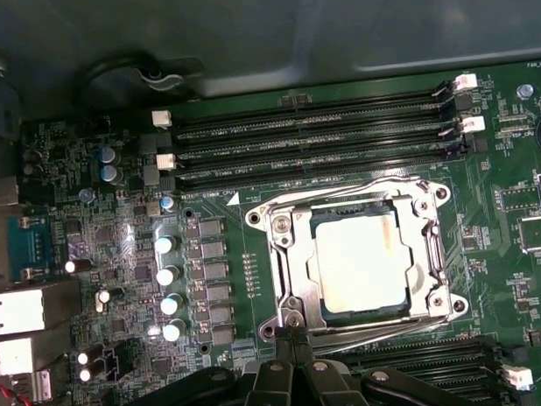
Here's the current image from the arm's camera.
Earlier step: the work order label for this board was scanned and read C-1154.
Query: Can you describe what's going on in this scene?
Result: A camera looks down at a green computer motherboard with a processor in a metal socket frame, surrounded by long black slots and many small components. A dark gripper reaches in from the bottom edge, close to the socket.
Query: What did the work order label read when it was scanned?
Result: The work order label read C-1154.
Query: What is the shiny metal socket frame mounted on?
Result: The metal frame is mounted on a green circuit board.
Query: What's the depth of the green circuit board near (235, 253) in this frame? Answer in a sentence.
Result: The green circuit board near (235, 253) is at a depth of 17.0 centimeters.
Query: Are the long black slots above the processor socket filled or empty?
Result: They look empty.
